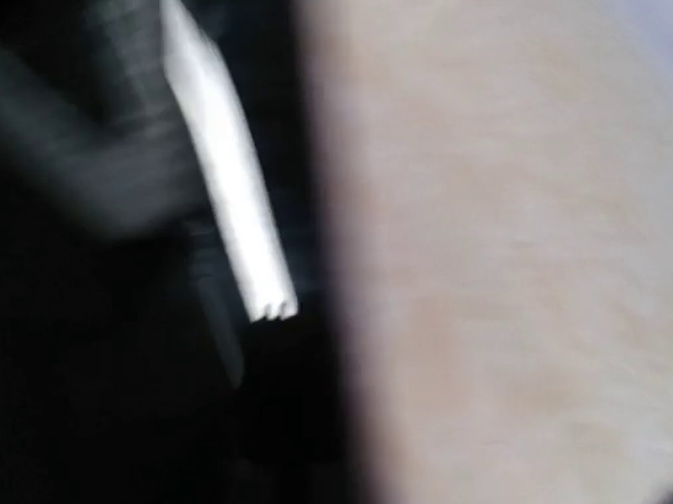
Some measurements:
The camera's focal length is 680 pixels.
[request] How far away from the viewer does the spot at [502, 370] sit? [inches] Digits only.
[reply] 12.1
[request] Is it the spot at [495, 383] or the spot at [627, 49] that's farther from the camera?
[reply] spot at [627, 49]
[request] What distance is the spot at [660, 360] from the camera at? [inches] Digits only.
[reply] 14.1
[request] Quick one: the spot at [611, 68] or the spot at [656, 3], which is farther out from the camera?
[reply] spot at [656, 3]
